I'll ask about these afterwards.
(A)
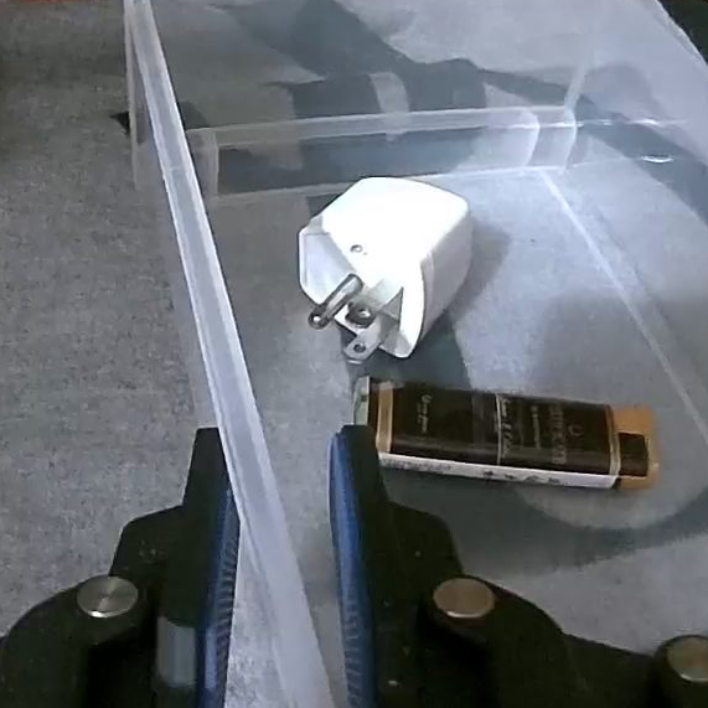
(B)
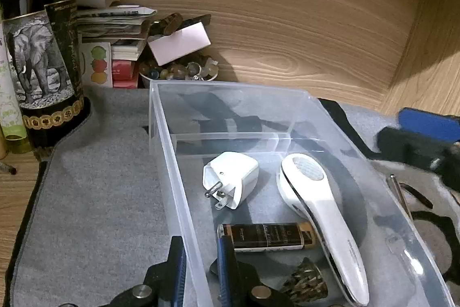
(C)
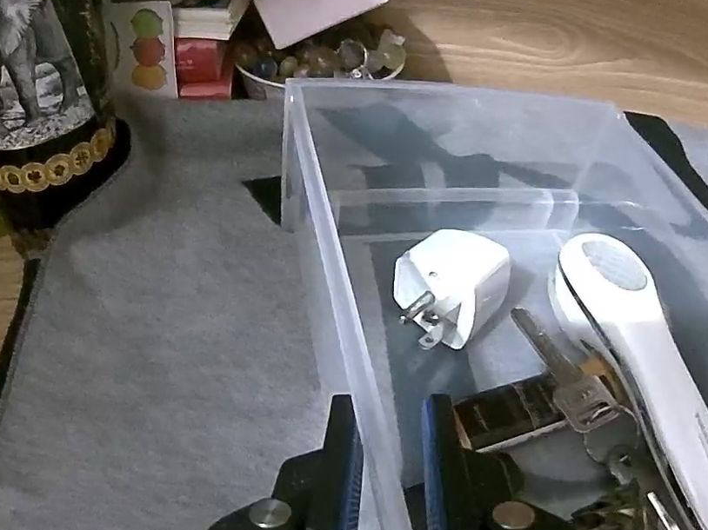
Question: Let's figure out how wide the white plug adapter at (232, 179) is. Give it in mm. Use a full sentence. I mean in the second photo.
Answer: Edge to edge, the white plug adapter at (232, 179) spans 48mm.

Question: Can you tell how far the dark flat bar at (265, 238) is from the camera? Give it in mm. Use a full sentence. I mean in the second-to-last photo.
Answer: The dark flat bar at (265, 238) is at a depth of 181mm.

